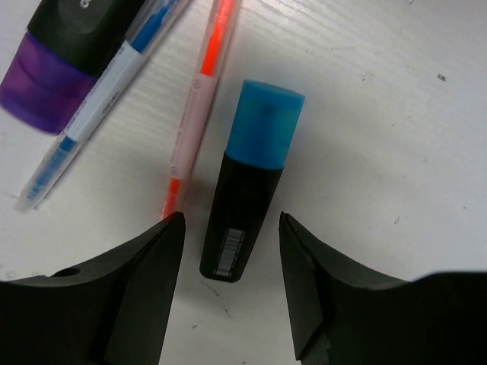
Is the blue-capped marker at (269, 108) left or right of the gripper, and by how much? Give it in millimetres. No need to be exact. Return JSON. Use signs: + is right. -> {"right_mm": 17}
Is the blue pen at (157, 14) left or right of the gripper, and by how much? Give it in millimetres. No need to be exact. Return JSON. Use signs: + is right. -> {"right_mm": -26}
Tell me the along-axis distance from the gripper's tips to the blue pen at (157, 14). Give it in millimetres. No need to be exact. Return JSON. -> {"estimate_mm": 39}
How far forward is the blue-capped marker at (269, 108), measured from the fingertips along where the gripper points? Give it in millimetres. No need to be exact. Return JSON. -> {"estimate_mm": 19}
